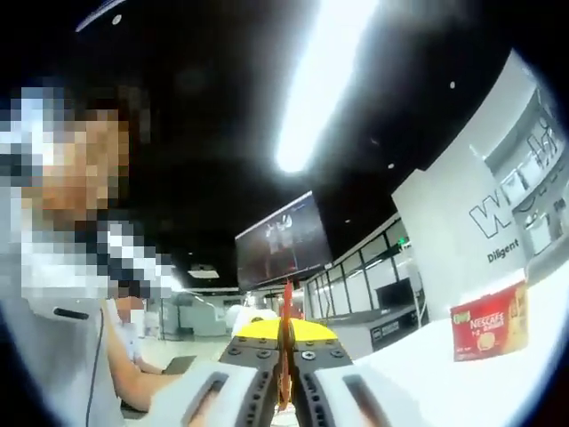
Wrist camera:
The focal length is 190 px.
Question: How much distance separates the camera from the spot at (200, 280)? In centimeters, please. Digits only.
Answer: 493.2

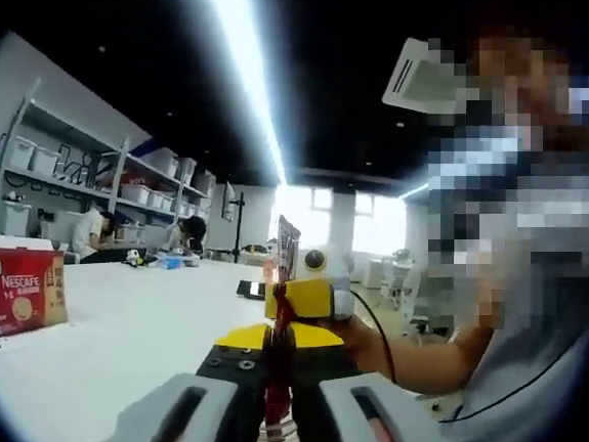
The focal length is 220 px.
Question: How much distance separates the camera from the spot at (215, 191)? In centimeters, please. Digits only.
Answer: 521.9

